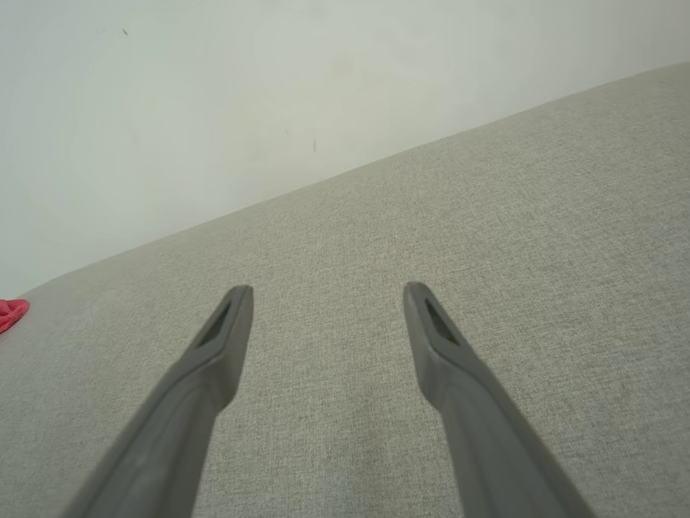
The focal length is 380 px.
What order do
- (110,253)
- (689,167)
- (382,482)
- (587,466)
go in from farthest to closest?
(110,253), (689,167), (382,482), (587,466)

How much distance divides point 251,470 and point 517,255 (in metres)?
0.19

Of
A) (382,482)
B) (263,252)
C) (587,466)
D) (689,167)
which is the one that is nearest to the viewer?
(587,466)

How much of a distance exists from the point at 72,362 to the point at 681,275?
43.1cm

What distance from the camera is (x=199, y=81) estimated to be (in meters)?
0.57

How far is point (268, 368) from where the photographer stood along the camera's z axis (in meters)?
0.23

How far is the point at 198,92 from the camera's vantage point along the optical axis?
0.58 meters

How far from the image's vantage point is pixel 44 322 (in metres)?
0.41

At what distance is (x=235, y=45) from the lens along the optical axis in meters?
0.54

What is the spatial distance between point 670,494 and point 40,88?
82.8cm

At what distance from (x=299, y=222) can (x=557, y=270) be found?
23.2 centimetres

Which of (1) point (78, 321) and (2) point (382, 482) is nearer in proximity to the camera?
(2) point (382, 482)

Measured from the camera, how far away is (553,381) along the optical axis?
166 mm

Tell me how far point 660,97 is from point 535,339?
297mm

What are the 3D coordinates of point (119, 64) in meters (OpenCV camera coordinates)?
(-0.332, -0.286, 0.562)

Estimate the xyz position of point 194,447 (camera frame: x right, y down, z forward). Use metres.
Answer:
(-0.029, 0.036, 0.069)

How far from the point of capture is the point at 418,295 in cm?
10.4

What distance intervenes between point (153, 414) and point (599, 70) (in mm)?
680

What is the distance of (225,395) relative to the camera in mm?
85

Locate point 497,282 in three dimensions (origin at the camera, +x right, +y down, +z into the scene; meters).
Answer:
(0.088, 0.014, 0.218)

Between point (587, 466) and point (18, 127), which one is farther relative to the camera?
point (18, 127)

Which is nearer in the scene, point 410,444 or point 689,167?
point 410,444

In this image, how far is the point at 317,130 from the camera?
0.60m
